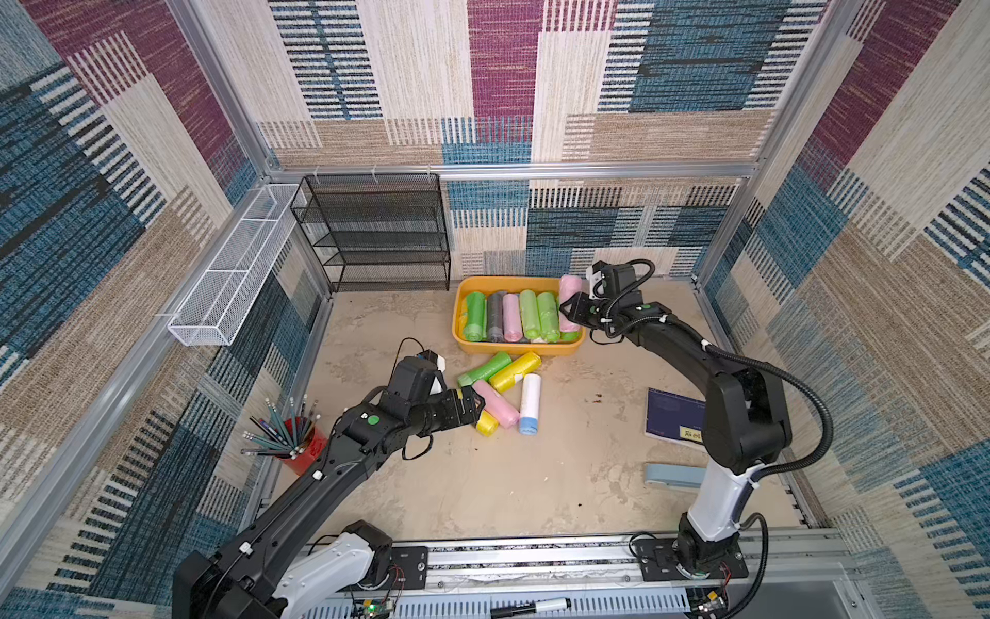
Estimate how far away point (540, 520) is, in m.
0.808
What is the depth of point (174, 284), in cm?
68.5
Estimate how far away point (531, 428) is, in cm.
89.8
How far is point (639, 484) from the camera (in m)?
0.853
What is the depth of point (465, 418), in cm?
69.0
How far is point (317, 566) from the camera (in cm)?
54.6
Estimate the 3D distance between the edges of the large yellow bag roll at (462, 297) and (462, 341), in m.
0.145
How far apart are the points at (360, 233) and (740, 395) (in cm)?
98.8
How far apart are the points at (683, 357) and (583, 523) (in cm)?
42.9
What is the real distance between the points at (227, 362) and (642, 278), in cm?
85.7
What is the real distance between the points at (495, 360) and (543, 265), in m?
0.378
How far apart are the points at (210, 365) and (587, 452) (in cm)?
80.8
